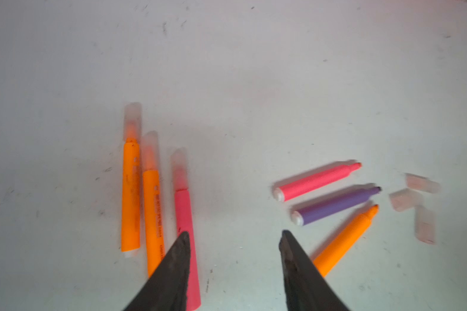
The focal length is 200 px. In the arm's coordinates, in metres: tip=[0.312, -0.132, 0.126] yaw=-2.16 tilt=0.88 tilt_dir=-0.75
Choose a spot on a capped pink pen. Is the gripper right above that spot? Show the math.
Capped pink pen: at (184, 211)
Spot straight below the gripper: (210, 232)
Error right in the picture ≈ -0.026 m
Error up in the picture ≈ 0.017 m
Picture right, in the arm's axes = (cos(yaw), sin(yaw)) = (cos(-2.16), sin(-2.16)) = (-0.556, -0.831)
Picture up, in the arm's axes = (-sin(yaw), cos(yaw)) = (0.831, -0.556)
Move = error right * picture right + error up * picture up = -0.026 * (-0.556, -0.831) + 0.017 * (0.831, -0.556) = (0.029, 0.012) m
New position = tip + move = (0.312, -0.132) + (0.029, 0.012) = (0.341, -0.120) m
Length of the move = sqrt(0.029^2 + 0.012^2) = 0.031 m
Lined up (within 0.02 m)? 0.031 >= 0.02, so no
